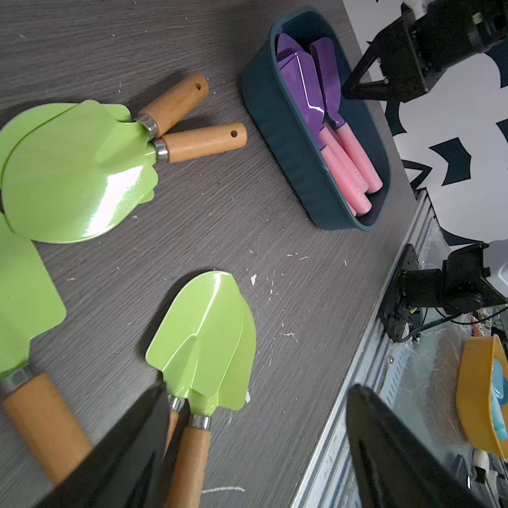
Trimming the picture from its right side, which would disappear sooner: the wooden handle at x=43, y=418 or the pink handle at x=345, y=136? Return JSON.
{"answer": "the pink handle"}
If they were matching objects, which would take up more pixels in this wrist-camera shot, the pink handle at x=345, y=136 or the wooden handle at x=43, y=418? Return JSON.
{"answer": "the wooden handle"}
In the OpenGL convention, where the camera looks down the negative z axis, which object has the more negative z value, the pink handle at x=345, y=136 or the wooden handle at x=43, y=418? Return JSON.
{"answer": "the pink handle"}
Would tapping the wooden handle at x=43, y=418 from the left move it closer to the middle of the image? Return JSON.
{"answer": "yes"}
